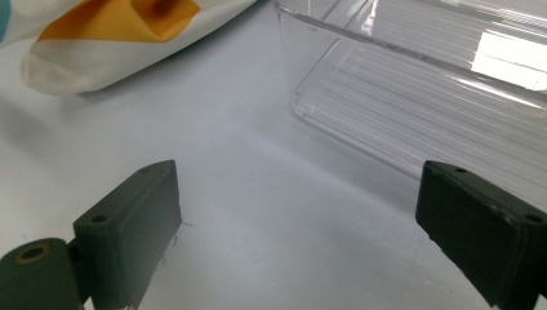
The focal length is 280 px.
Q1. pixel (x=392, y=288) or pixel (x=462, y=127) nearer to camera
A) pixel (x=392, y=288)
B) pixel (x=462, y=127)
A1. A) pixel (x=392, y=288)

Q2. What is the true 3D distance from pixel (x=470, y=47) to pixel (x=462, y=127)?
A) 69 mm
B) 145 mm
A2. A) 69 mm

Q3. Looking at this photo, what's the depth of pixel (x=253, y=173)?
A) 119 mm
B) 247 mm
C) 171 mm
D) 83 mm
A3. C) 171 mm

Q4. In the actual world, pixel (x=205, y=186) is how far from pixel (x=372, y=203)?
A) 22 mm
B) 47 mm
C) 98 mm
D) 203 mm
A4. C) 98 mm

